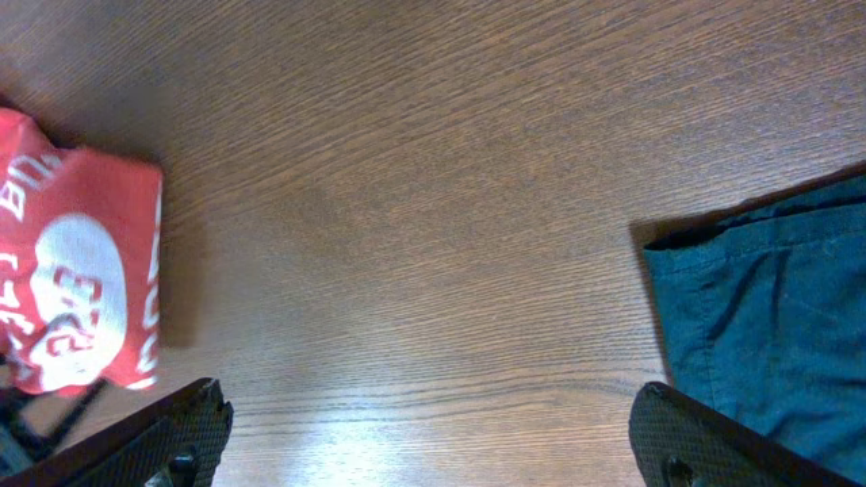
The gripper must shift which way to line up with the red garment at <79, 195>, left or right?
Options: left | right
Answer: left
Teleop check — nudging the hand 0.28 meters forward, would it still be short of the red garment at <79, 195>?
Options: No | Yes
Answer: No
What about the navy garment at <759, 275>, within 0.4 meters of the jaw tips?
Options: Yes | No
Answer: Yes
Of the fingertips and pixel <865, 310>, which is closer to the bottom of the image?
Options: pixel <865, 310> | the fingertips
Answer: the fingertips
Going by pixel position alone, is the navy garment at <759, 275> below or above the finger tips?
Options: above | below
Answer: above
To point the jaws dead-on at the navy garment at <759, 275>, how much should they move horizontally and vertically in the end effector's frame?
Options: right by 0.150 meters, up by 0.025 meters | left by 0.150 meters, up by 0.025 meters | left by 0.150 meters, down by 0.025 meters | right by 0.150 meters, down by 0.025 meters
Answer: right by 0.150 meters, down by 0.025 meters
